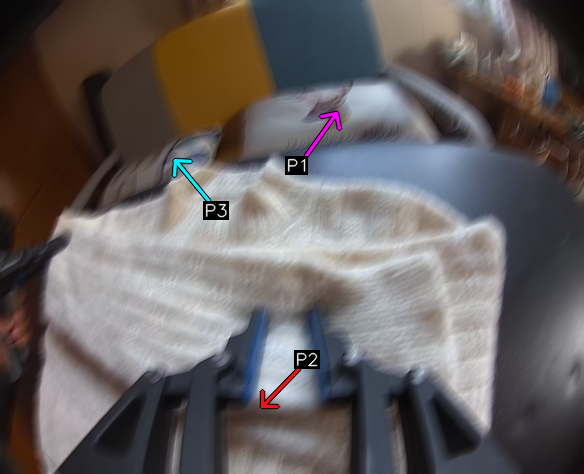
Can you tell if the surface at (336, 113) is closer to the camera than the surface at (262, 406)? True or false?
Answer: False
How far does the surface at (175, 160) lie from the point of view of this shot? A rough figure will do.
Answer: 54cm
